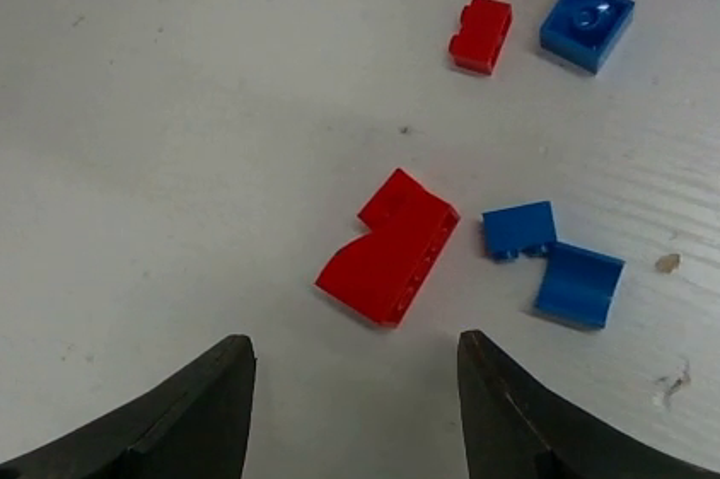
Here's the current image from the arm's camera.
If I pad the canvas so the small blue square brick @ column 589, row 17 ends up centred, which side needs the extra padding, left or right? Right.
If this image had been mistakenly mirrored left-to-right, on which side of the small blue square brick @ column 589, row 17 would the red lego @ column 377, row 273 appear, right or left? Right.
